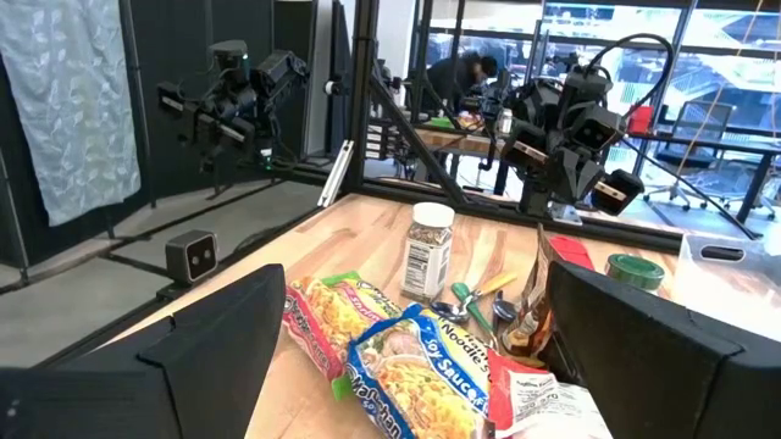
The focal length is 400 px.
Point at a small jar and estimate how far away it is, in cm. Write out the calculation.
Position in the image: (430, 233)
Endpoints: (405, 250), (450, 255)
Span in the image = √((450 - 405)² + (255 - 250)²) = 45 px
Real span ≈ 5.0 cm
Depth = focal length · real span / span in the image = 400 · 5.0 / 45 = 44.4 cm
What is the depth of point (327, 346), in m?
0.299
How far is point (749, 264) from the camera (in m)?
0.642
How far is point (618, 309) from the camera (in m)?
0.084
